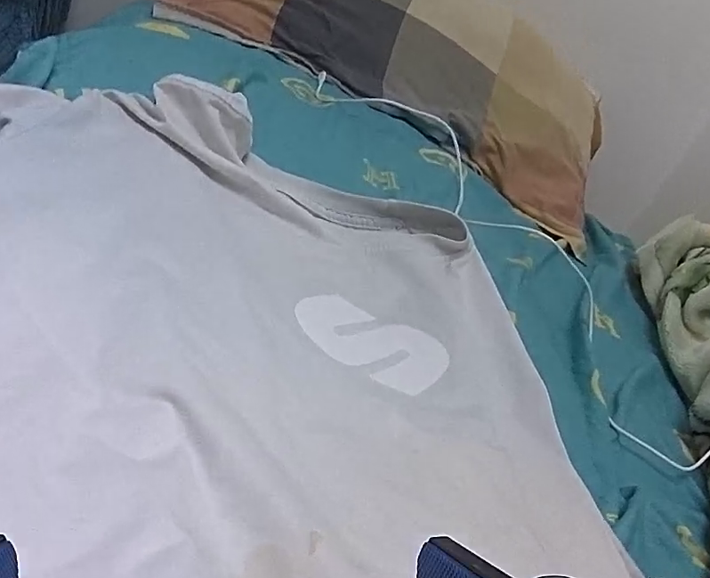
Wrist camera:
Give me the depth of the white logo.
39.2cm

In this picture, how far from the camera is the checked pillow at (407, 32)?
96.7cm

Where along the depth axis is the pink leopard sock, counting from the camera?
Not in view

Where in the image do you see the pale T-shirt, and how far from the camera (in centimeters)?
(71, 370), 24.2cm

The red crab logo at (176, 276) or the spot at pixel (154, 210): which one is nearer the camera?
No red crab logo in this image

